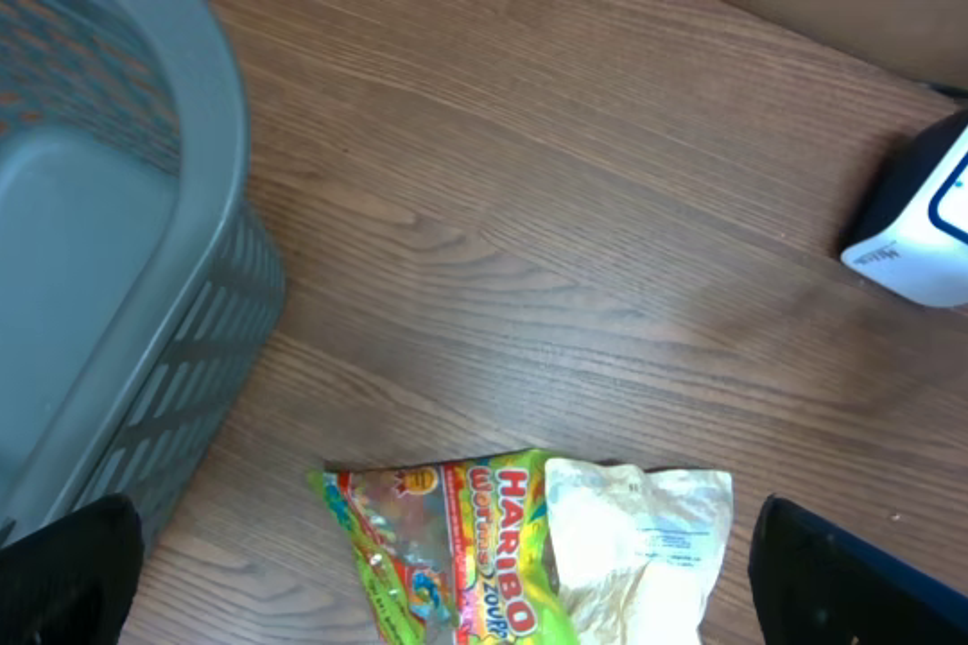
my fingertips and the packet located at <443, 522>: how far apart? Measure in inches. About 12.1 in from the packet located at <443, 522>.
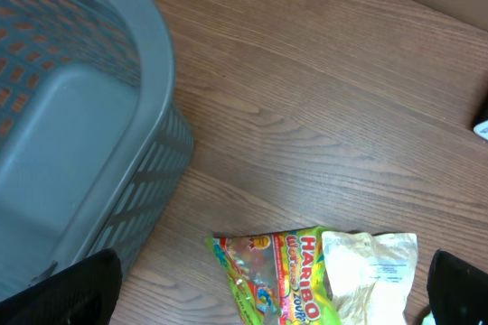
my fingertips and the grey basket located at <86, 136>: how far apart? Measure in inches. About 17.5 in from the grey basket located at <86, 136>.
